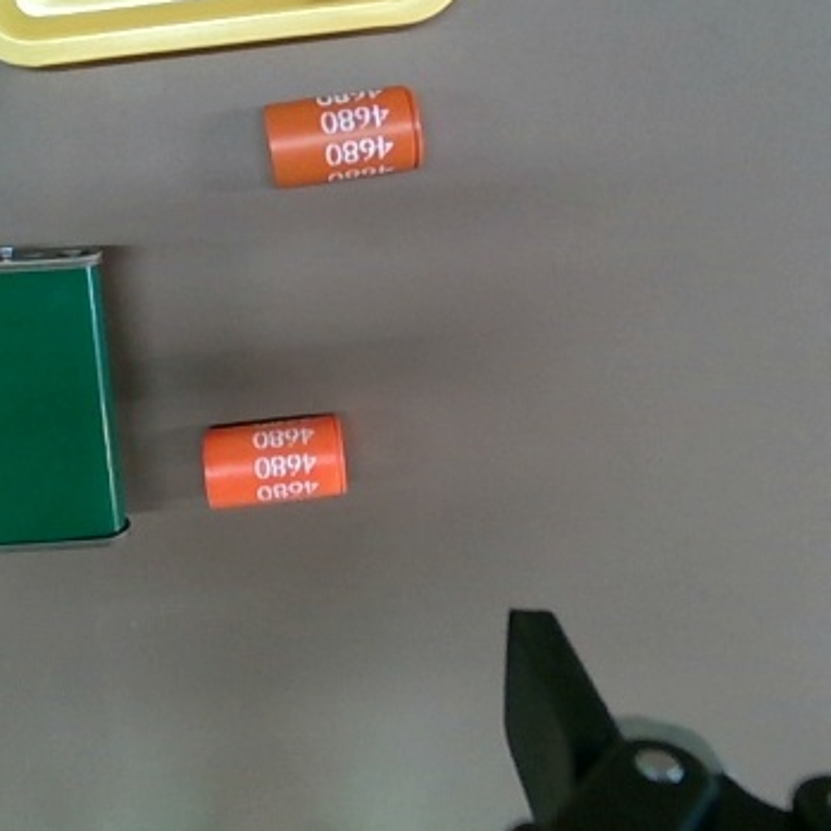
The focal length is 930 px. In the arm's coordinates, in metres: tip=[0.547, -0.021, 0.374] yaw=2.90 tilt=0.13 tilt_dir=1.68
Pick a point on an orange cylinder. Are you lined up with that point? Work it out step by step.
Orange cylinder: at (351, 136)
Where the gripper would land: (250, 246)
Error right in the image ≈ 0.053 m
Error up in the image ≈ 0.064 m
Image right, in the arm's axes = (cos(yaw), sin(yaw)) = (cos(2.90), sin(2.90)) = (-0.971, 0.239)
Image up, in the arm's axes = (-sin(yaw), cos(yaw)) = (-0.239, -0.971)
Move = error right × image right + error up × image up = 0.053 × (-0.971, 0.239) + 0.064 × (-0.239, -0.971) = (-0.067, -0.049) m
Goal = tip + move = (0.547, -0.021) + (-0.067, -0.049) = (0.480, -0.070) m
Distance to move = √((-0.067)² + (-0.049)²) = 0.083 m
Lined up (within 0.02 m)? 0.083 ≥ 0.02, so no
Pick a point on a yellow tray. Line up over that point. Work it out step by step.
Yellow tray: at (44, 1)
Where the gripper would land: (250, 246)
Error right in the image ≈ -0.107 m
Error up in the image ≈ 0.136 m
Image right, in the arm's axes = (cos(yaw), sin(yaw)) = (cos(2.90), sin(2.90)) = (-0.971, 0.239)
Image up, in the arm's axes = (-sin(yaw), cos(yaw)) = (-0.239, -0.971)
Move = error right × image right + error up × image up = -0.107 × (-0.971, 0.239) + 0.136 × (-0.239, -0.971) = (0.071, -0.158) m
Goal = tip + move = (0.547, -0.021) + (0.071, -0.158) = (0.618, -0.179) m
Distance to move = √(0.071² + (-0.158)²) = 0.173 m
Lined up before moving (within 0.02 m)? 0.173 ≥ 0.02, so no
